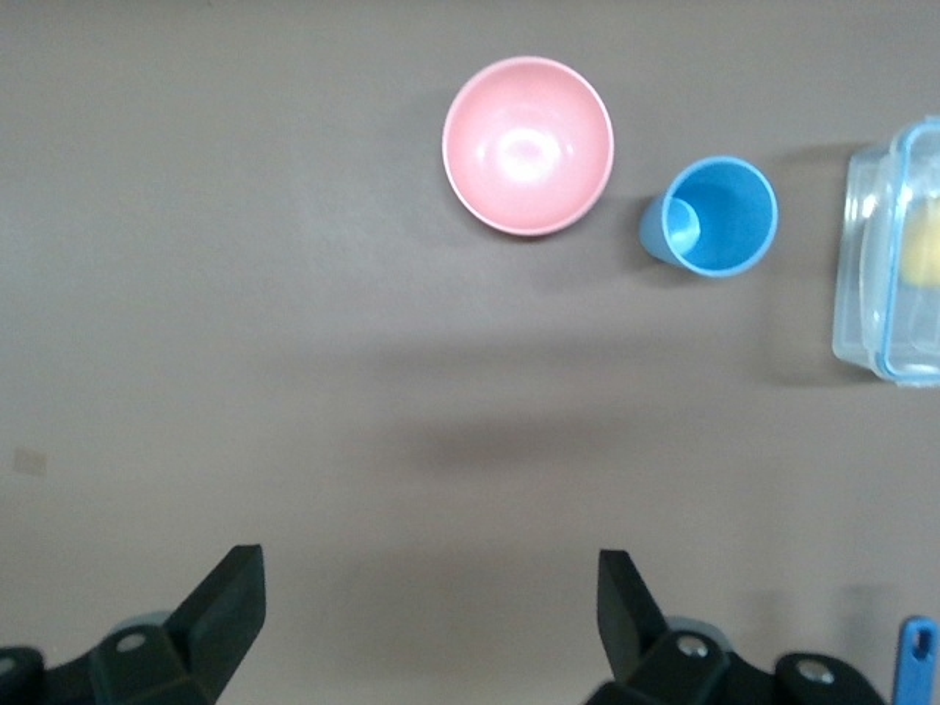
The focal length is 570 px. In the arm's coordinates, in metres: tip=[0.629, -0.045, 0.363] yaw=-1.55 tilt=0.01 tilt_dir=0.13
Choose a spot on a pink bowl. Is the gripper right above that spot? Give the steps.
Pink bowl: pixel (526, 128)
Going straight down, the gripper lands at: (459, 378)
Offset right in the picture ≈ 0.063 m
Offset up in the picture ≈ 0.219 m
Picture right, in the arm's axes = (cos(yaw), sin(yaw)) = (cos(-1.55), sin(-1.55)) = (0.021, -1.000)
Picture up, in the arm's axes = (-sin(yaw), cos(yaw)) = (1.000, 0.021)
Move = offset right × picture right + offset up × picture up = 0.063 × (0.021, -1.000) + 0.219 × (1.000, 0.021) = (0.220, -0.058) m
New position = tip + move = (0.629, -0.045) + (0.220, -0.058) = (0.849, -0.103) m
Distance to move = √(0.220² + (-0.058)²) = 0.228 m
Lined up (within 0.02 m)? 0.228 ≥ 0.02, so no
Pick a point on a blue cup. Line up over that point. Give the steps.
Blue cup: pixel (710, 226)
Going straight down, the gripper lands at: (459, 378)
Offset right in the picture ≈ 0.219 m
Offset up in the picture ≈ 0.132 m
Picture right, in the arm's axes = (cos(yaw), sin(yaw)) = (cos(-1.55), sin(-1.55)) = (0.021, -1.000)
Picture up, in the arm's axes = (-sin(yaw), cos(yaw)) = (1.000, 0.021)
Move = offset right × picture right + offset up × picture up = 0.219 × (0.021, -1.000) + 0.132 × (1.000, 0.021) = (0.137, -0.216) m
New position = tip + move = (0.629, -0.045) + (0.137, -0.216) = (0.766, -0.261) m
Distance to move = √(0.137² + (-0.216)²) = 0.256 m
Lined up before moving (within 0.02 m)? 0.256 ≥ 0.02, so no
